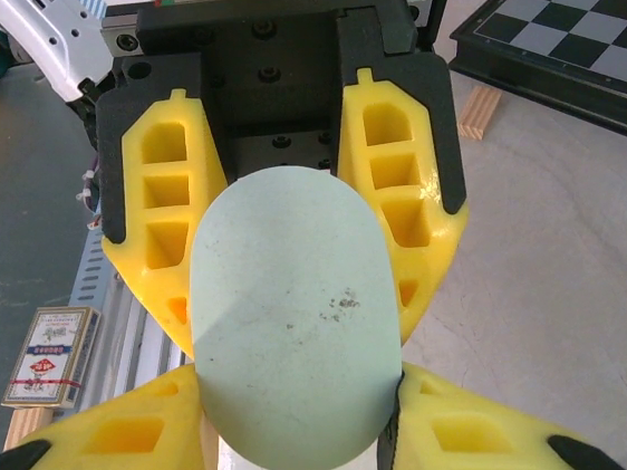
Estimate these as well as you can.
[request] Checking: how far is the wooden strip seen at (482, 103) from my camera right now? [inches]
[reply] 17.6 in.
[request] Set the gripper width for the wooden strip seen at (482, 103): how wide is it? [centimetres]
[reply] 2.8 cm.
